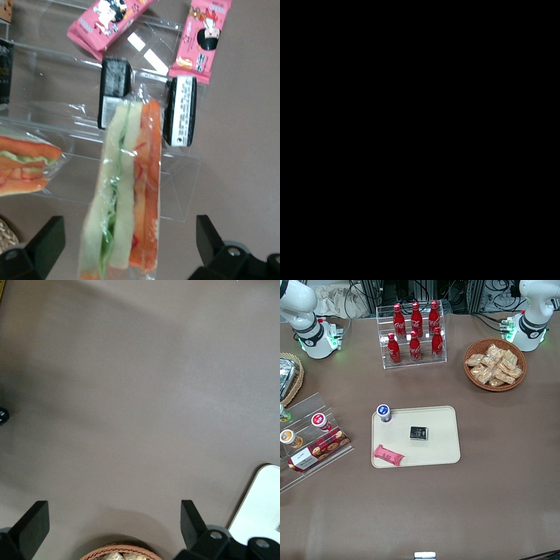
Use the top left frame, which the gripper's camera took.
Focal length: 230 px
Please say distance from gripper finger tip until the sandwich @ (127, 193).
roughly 0.020 metres
